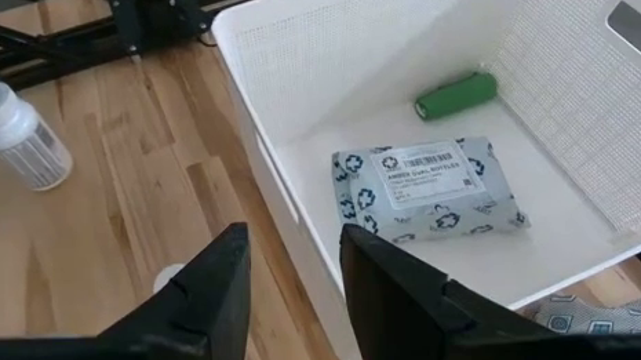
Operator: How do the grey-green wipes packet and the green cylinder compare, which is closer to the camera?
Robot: grey-green wipes packet
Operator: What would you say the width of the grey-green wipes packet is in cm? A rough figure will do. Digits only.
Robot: 11
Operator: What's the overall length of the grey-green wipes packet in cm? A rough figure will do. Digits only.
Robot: 18
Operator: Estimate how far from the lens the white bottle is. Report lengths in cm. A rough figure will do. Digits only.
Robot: 48
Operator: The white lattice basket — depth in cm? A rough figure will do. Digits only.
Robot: 48
